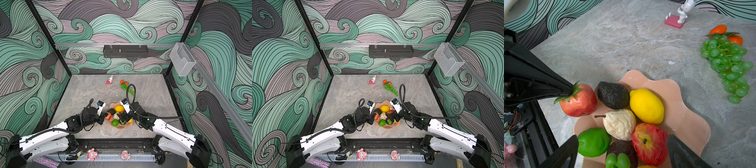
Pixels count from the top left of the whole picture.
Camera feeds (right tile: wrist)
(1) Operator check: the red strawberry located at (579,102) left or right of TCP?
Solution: left
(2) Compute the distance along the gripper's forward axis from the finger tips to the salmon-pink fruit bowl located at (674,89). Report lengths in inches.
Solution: 4.9
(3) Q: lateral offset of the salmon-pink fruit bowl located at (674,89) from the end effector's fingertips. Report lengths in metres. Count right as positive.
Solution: 0.118
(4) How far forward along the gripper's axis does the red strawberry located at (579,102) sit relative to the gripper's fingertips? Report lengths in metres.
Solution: 0.066
